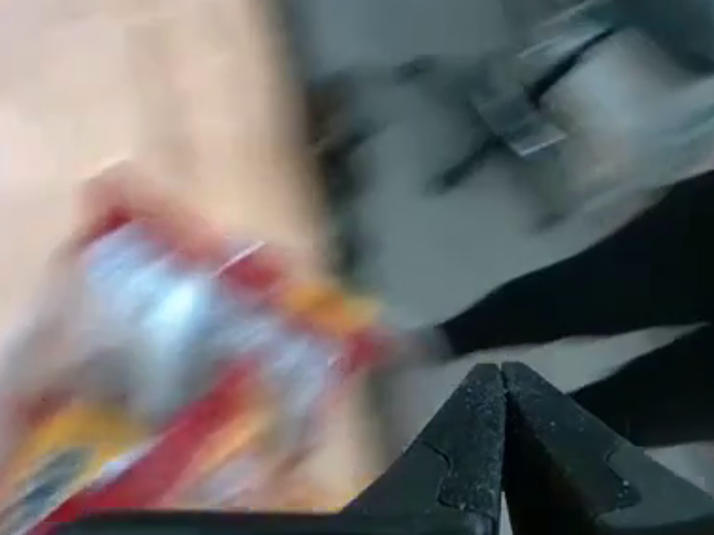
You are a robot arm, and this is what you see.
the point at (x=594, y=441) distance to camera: 0.07 meters
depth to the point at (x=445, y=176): 1.74 meters
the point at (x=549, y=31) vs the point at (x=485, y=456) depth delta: 2.21 meters
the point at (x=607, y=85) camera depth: 2.19 meters
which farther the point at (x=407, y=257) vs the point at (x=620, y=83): the point at (x=620, y=83)
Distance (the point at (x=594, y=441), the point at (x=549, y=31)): 2.50 meters
